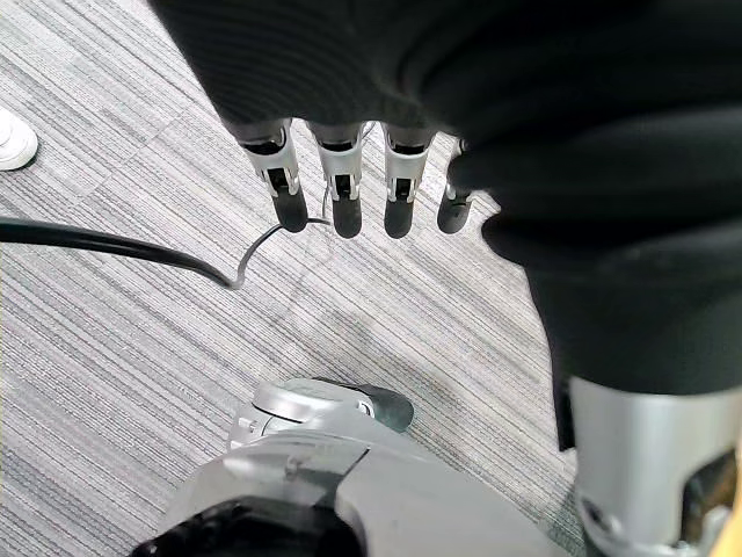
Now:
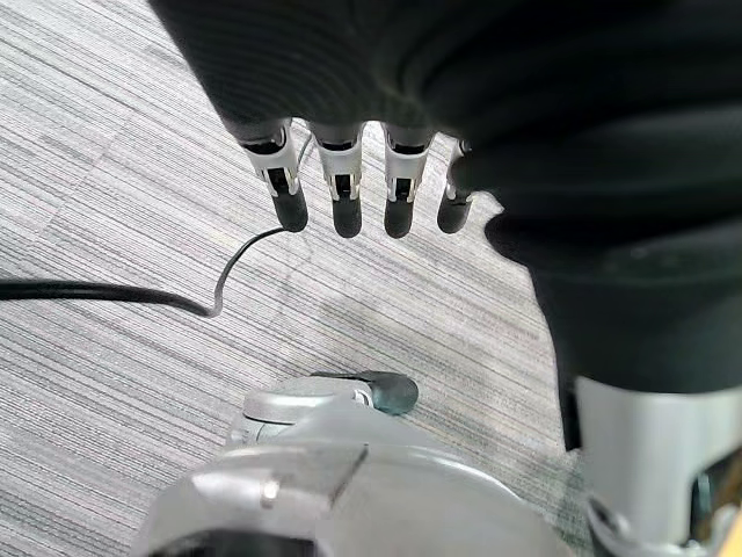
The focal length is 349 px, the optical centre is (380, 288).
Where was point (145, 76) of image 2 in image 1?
hidden
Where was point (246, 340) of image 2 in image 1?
[256, 333]
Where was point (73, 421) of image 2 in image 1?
[76, 383]
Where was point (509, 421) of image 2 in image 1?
[498, 461]
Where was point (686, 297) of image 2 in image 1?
on the gripper
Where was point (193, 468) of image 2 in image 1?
[181, 450]
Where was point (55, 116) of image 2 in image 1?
[118, 93]
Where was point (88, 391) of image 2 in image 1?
[97, 356]
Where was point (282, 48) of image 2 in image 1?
on the gripper
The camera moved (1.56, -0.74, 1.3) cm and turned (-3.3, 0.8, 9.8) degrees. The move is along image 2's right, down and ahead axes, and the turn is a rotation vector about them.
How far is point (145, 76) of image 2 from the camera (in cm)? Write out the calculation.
Match in image 1: hidden, so can't triangulate
Estimated depth ≈ 57.6 cm
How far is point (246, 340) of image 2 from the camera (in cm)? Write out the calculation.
Match in image 1: (256, 333)
Lens distortion: small
Corrected for the turn = (256, 333) rotated by (3.3, -0.8, -9.8) degrees = (259, 334)
Parallax in x = 259 - 246 = 13 px
Pixels from centre = 259 - 380 = -121 px
Depth = (focal length × move right - pixels from centre × move ahead) / parallax = (349 × 1.56 - (-121) × 1.3) / 13 = (544.44 - (-157.3)) / 13 = 701.74 / 13 = 54.0 cm
